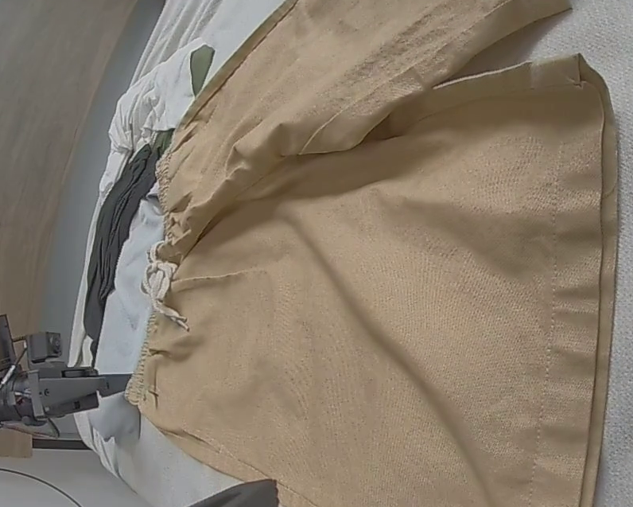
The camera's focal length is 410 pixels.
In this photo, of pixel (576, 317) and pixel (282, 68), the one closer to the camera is pixel (576, 317).
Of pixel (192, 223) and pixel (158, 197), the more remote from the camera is pixel (158, 197).
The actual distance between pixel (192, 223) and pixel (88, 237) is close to 74.9 cm.
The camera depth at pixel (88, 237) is 99.0 cm.
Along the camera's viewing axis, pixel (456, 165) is 19.2 cm out.
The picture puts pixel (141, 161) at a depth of 66.3 cm.
